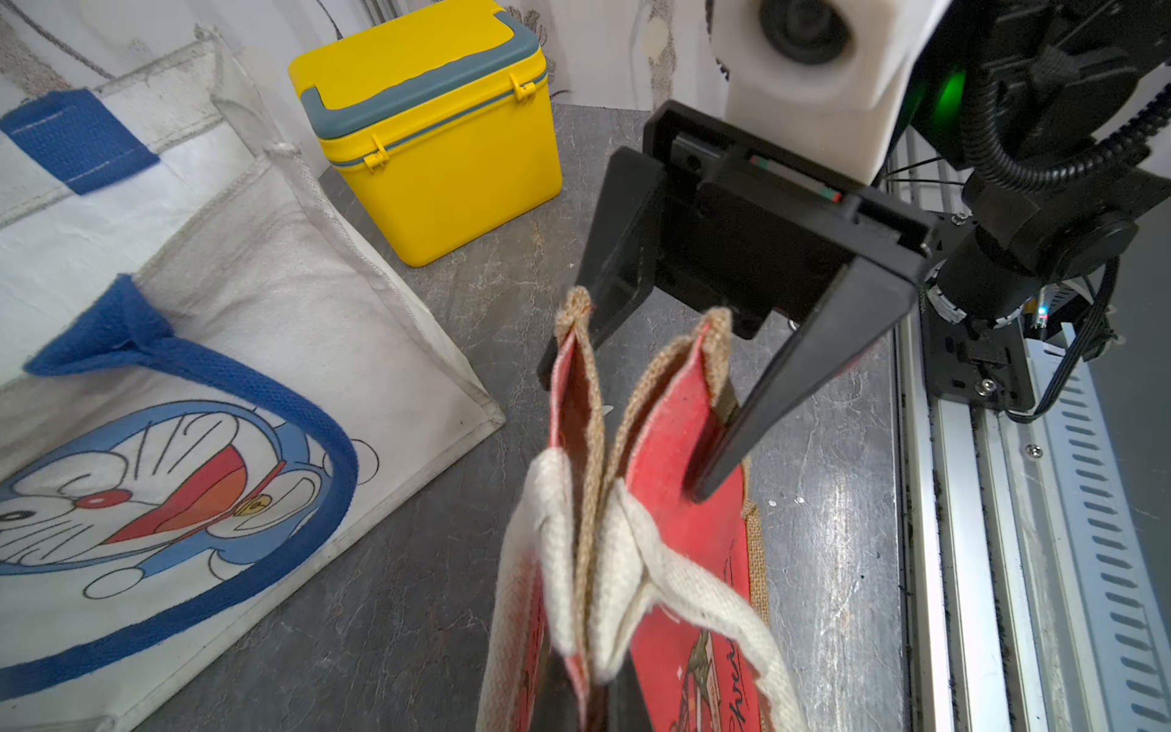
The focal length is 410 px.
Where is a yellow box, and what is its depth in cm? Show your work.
Pixel: (424, 97)
Edges: (339, 170), (547, 75)
Size in pixels = √((547 − 339)² + (170 − 75)²) = 229 px
Actual size ≈ 19.1 cm
Distance from the camera = focal length × actual size ÷ size in pixels = 410 × 19.1 ÷ 229 = 34.2 cm
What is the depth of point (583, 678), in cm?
6.8
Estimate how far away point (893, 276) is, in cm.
10.5
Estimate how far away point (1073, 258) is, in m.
0.241
